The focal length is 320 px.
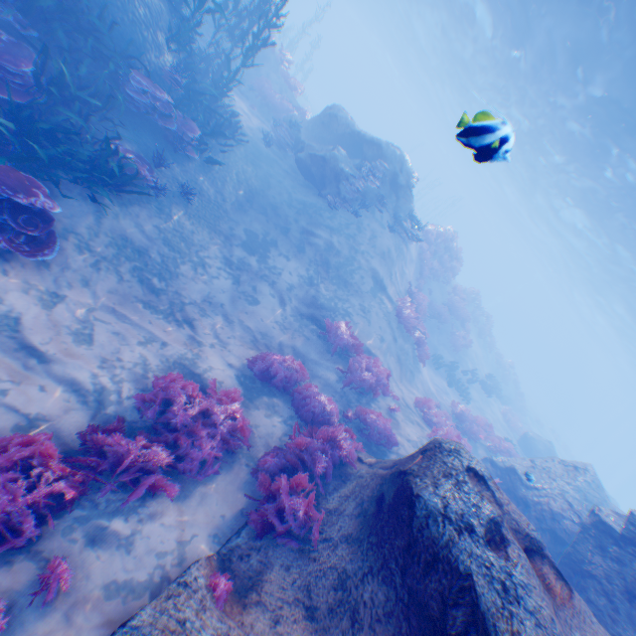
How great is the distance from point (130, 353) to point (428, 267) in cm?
1897

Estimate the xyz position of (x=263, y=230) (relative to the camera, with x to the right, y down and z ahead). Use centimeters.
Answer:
(-193, -314, 1136)

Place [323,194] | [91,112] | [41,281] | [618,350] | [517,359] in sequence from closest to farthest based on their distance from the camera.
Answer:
[41,281]
[91,112]
[323,194]
[618,350]
[517,359]

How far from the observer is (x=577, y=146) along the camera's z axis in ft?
63.0

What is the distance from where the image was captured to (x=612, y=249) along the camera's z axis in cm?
2455

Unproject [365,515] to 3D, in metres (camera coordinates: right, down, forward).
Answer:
(0.80, 3.36, 5.41)

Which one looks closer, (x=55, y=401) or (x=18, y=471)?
(x=18, y=471)

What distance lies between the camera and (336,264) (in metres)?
12.7

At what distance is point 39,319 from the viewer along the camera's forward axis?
571cm

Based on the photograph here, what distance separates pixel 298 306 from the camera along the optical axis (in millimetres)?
10859

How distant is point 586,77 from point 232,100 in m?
16.2

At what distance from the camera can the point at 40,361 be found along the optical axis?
537 cm

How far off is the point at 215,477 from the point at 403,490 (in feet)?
10.7

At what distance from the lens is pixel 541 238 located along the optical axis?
4212 centimetres

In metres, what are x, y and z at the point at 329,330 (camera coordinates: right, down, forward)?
(0.38, 0.42, 10.64)

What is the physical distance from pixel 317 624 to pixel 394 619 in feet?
3.34

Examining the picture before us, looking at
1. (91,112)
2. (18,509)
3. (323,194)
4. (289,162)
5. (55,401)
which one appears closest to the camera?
(18,509)

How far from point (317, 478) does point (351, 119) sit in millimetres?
17021

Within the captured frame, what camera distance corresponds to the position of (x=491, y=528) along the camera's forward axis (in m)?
4.12

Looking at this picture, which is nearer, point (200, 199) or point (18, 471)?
point (18, 471)

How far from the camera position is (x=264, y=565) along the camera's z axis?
15.7ft

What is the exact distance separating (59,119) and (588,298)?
173 ft

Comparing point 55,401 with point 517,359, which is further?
point 517,359
